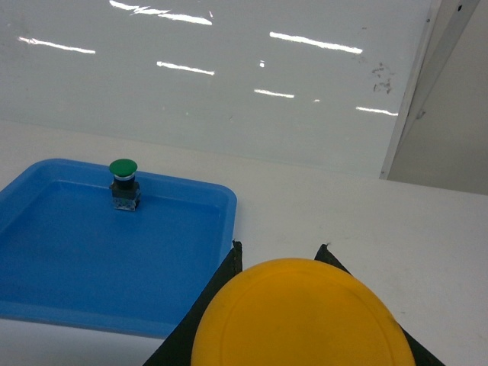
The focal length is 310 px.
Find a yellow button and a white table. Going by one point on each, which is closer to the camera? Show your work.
Yellow button: pixel (301, 316), depth ≈ 6.5 cm
White table: pixel (343, 221), depth ≈ 54.7 cm
Comparison: 6.5 < 54.7
Answer: yellow button
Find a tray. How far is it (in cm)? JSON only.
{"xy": [191, 252], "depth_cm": 42.8}
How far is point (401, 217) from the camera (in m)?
0.586
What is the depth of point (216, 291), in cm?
7.6
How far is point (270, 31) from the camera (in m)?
0.590
